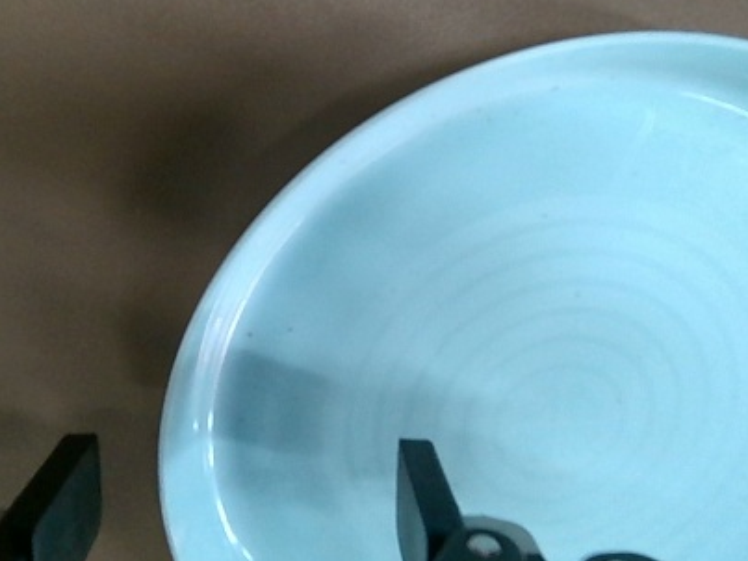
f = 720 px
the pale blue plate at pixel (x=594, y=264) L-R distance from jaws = Right 2.9 inches.
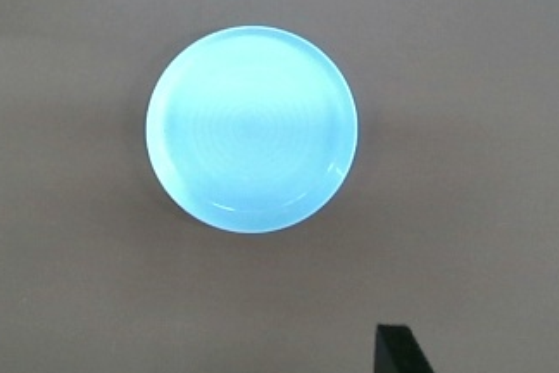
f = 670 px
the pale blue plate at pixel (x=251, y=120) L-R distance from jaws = Right 1.3 inches.
